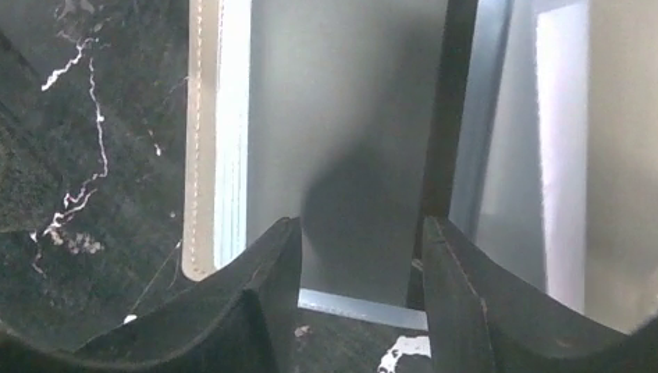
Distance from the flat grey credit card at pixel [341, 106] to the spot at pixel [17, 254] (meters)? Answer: A string stretched from the spot at pixel [17, 254] to the flat grey credit card at pixel [341, 106] would measure 0.138 m.
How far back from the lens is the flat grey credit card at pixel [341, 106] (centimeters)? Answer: The z-distance from the camera to the flat grey credit card at pixel [341, 106] is 15.1 cm.
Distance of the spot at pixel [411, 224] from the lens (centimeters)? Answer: The depth of the spot at pixel [411, 224] is 15.6 cm.
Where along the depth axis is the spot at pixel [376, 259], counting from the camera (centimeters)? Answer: Relative to the camera, the spot at pixel [376, 259] sits at a depth of 16.3 cm.
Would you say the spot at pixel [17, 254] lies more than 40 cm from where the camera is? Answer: no
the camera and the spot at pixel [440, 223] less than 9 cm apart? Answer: no
